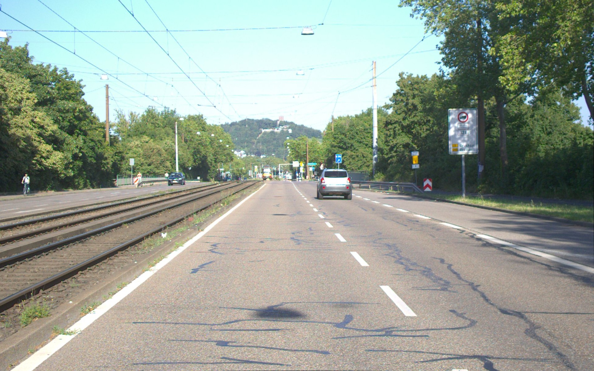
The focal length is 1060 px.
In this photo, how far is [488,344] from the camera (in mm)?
9463

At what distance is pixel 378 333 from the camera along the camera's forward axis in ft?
33.6

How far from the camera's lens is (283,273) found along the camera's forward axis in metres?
16.1

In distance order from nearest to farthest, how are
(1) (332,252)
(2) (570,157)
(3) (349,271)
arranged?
(3) (349,271) < (1) (332,252) < (2) (570,157)

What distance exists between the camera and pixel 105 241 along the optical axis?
25.5 metres

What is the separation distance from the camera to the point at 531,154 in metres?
62.6

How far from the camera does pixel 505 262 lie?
731 inches

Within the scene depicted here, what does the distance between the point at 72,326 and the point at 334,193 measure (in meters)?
47.2

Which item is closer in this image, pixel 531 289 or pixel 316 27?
pixel 531 289

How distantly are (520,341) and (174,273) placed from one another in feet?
24.4

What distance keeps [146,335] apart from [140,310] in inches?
69.5

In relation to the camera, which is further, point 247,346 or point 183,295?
point 183,295

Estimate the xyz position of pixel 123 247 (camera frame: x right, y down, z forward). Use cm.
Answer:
(-368, 141, 2281)

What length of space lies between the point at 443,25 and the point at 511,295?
48.8m

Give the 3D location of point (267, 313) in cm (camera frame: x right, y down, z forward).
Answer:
(-30, 142, 1150)

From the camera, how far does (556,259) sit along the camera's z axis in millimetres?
19252

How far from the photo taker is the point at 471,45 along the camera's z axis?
6081 cm

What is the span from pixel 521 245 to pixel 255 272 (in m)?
8.80

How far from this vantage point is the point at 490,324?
10864 mm

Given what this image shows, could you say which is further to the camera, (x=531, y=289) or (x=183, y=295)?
(x=531, y=289)

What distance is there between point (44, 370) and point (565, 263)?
1227 cm

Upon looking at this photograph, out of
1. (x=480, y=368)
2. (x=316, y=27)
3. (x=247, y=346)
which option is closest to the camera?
(x=480, y=368)

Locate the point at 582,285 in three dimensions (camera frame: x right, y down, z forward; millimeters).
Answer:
(3998, 1437, 14733)
